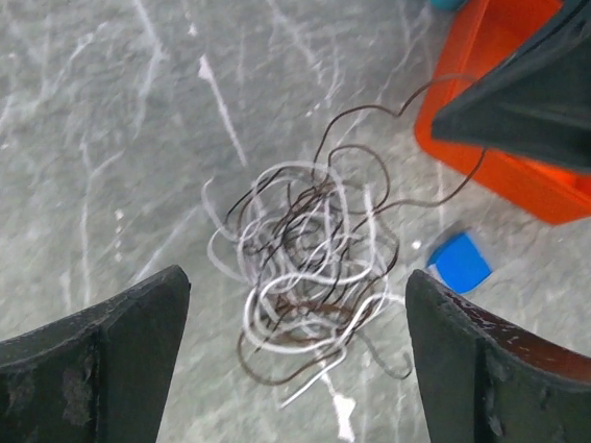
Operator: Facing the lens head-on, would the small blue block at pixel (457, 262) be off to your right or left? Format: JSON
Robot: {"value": "left"}
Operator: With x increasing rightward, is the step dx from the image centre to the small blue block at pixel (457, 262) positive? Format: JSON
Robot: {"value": "yes"}
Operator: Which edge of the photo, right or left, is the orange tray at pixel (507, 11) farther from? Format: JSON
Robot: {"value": "left"}
